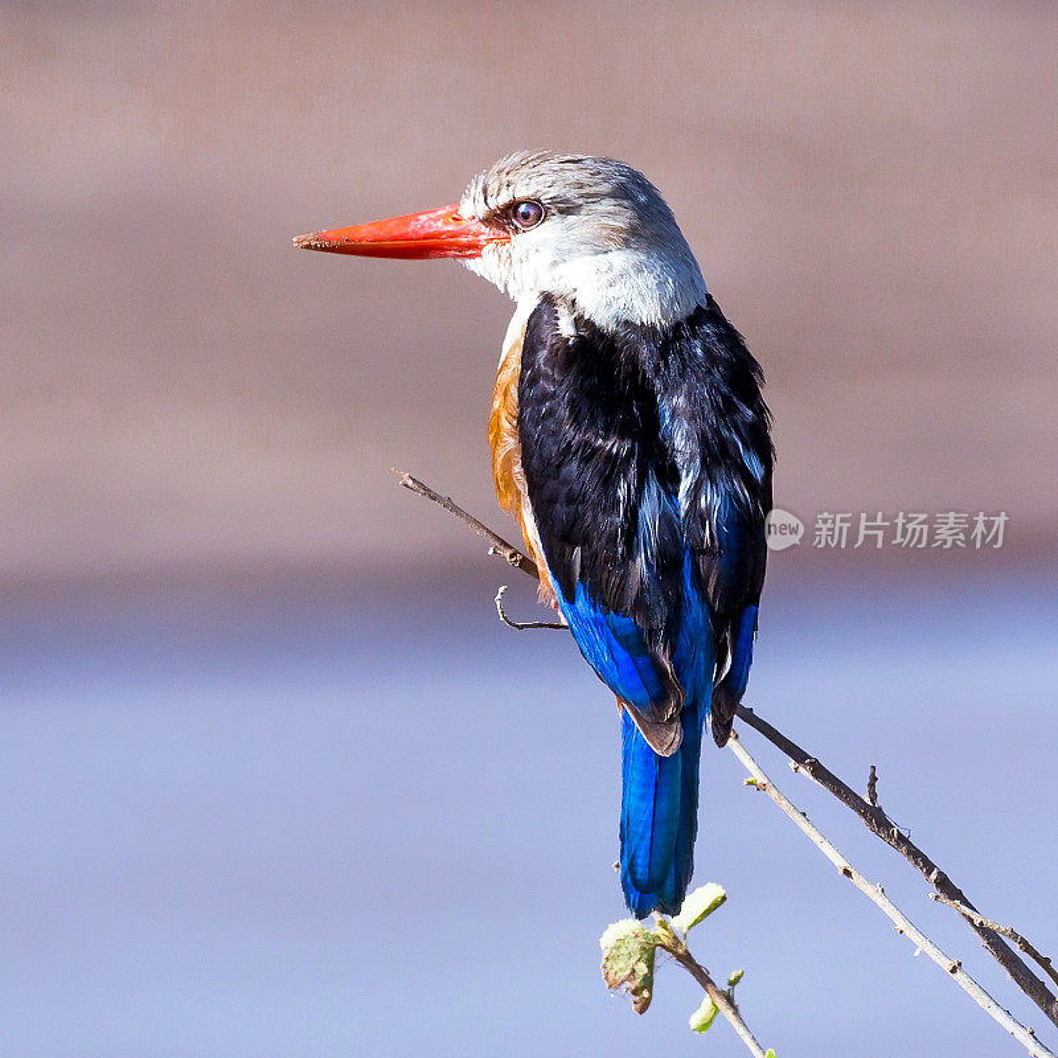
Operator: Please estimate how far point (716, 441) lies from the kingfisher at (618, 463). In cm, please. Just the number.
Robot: 2.2
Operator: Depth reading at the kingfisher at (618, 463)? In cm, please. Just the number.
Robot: 46.1
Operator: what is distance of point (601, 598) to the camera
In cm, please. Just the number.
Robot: 46.1
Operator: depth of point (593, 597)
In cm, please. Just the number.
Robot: 46.3
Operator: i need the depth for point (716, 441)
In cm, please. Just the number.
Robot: 46.6
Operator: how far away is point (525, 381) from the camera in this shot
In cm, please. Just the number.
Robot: 48.3
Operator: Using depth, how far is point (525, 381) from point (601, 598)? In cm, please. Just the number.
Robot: 5.5
